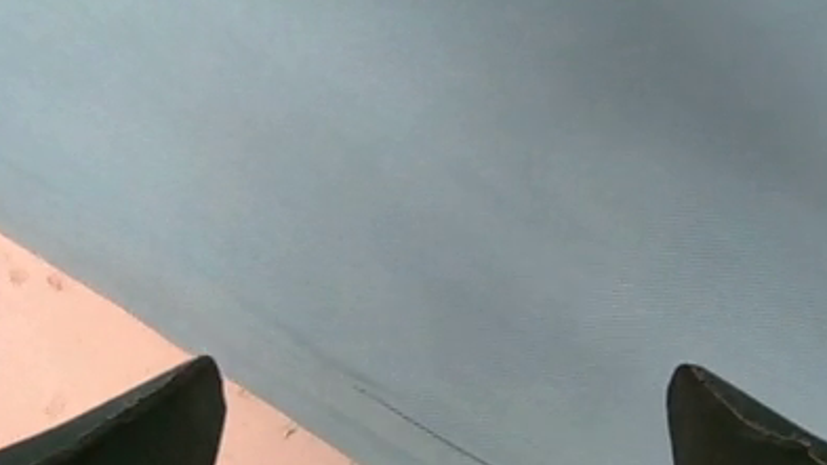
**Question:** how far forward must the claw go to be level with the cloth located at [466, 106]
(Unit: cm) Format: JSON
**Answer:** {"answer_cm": 11.8}

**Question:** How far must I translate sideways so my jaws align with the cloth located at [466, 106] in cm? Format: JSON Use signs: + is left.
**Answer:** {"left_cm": -0.2}

